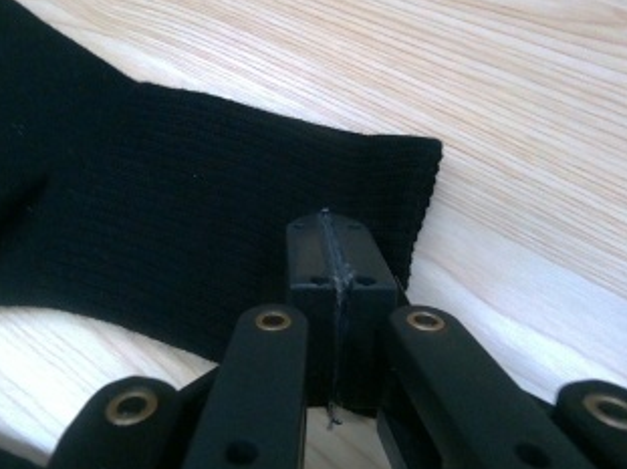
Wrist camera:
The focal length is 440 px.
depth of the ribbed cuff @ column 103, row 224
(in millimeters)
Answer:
Roughly 100 mm from the viewpoint.
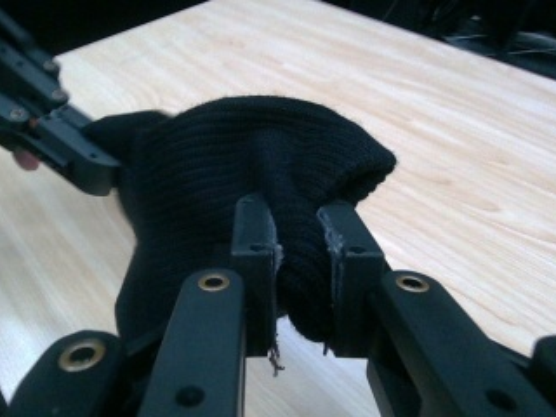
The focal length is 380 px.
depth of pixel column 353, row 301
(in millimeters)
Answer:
Roughly 78 mm from the viewpoint.
